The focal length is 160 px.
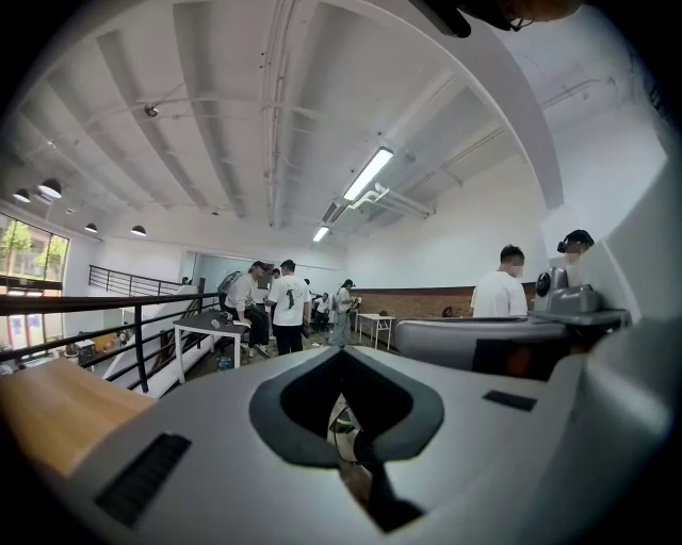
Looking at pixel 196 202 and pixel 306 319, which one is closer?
pixel 306 319

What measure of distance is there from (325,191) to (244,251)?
3.274 m

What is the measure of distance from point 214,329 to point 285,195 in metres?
3.155

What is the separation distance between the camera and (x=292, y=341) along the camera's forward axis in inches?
76.56

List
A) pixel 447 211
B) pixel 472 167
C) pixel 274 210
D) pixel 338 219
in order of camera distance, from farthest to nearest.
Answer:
pixel 274 210, pixel 338 219, pixel 447 211, pixel 472 167

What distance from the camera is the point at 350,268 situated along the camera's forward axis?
537.0 cm

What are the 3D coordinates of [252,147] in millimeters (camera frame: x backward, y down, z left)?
(-2074, -1996, 1414)

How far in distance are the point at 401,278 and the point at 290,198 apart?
3120 mm

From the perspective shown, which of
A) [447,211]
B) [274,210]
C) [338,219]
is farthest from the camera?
[274,210]

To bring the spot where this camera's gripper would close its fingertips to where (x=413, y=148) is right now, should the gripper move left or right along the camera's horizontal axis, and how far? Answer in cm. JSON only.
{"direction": "right", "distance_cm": 101.0}

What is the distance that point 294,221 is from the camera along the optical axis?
479.8cm

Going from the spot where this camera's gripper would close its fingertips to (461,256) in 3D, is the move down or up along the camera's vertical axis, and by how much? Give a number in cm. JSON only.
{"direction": "up", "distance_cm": 23.5}

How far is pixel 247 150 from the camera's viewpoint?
2.136 metres

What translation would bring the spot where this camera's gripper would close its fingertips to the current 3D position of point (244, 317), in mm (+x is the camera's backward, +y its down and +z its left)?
(-1779, 600, 1240)

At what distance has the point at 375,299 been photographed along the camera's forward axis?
4.010 m

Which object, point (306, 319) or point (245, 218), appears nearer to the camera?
point (306, 319)

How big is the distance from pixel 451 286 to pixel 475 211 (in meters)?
1.172

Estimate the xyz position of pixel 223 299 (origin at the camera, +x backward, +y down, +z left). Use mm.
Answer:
(-2127, 481, 1759)

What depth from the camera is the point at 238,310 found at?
1.806 m

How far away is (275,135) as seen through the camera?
175.9 centimetres

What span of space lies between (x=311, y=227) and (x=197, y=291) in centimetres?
412.9

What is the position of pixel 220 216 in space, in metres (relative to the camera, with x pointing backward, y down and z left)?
(-4.352, -1.675, 3.803)

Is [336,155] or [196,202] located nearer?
[336,155]

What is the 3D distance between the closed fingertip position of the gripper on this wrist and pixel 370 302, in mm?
4278

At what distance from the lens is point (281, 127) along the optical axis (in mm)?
1709

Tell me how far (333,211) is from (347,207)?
0.347 meters

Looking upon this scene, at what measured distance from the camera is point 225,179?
2.771 meters
